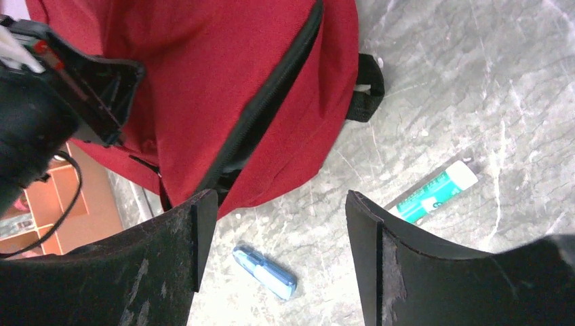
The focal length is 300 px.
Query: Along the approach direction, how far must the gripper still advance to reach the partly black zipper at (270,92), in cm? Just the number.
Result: 8.9
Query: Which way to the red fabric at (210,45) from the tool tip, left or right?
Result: left
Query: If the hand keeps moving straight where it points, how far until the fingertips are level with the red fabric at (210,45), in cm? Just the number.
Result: 15.8
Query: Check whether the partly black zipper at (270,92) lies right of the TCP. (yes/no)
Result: No.
